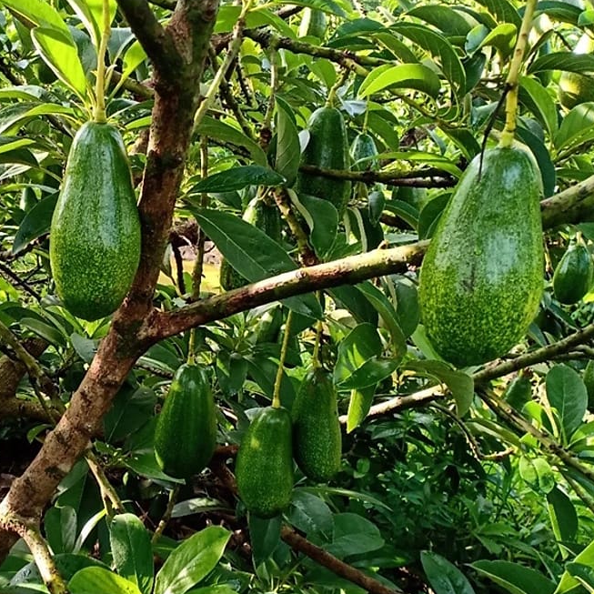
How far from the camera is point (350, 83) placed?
1.56m

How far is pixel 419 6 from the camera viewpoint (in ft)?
3.23

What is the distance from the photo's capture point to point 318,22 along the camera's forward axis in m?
1.45

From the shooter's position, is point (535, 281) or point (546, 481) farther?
point (546, 481)

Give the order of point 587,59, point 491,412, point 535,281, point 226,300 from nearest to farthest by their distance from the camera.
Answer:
point 535,281 < point 226,300 < point 587,59 < point 491,412

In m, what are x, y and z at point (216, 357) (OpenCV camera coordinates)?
(-0.16, 0.12, 1.39)

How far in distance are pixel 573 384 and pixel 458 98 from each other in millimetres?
538

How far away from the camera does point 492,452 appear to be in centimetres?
169

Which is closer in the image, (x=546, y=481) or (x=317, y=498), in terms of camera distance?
(x=317, y=498)

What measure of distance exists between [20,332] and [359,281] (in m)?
1.41

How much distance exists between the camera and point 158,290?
59.3 inches

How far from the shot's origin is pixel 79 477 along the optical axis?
115 centimetres

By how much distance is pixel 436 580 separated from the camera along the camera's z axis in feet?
2.85

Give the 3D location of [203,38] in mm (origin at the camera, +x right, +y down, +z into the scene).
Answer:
(-81, -224, 612)

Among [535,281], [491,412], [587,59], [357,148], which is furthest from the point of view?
[491,412]

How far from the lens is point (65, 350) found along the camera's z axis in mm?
1446

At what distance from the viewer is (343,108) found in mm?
1196

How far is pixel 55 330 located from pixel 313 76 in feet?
3.73

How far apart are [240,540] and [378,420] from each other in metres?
0.59

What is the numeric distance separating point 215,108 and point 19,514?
59cm

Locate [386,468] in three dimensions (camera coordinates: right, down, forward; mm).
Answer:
(247, 476, 1936)

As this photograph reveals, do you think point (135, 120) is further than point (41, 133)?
No

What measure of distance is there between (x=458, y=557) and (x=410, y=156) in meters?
1.18
